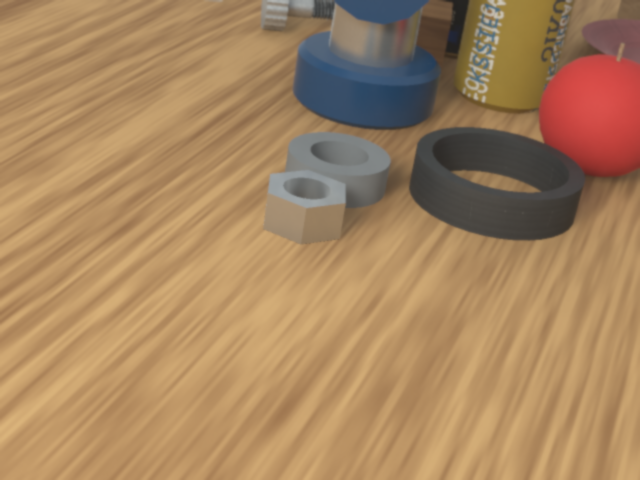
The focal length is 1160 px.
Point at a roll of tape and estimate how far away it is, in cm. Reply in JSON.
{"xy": [345, 152], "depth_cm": 64.4}
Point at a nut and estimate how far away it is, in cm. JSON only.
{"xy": [302, 213], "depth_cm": 56.2}
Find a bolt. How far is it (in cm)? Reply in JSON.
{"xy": [293, 8], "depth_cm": 84.8}
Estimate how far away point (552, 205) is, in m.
0.60
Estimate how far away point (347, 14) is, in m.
0.70
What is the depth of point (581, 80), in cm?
66.5
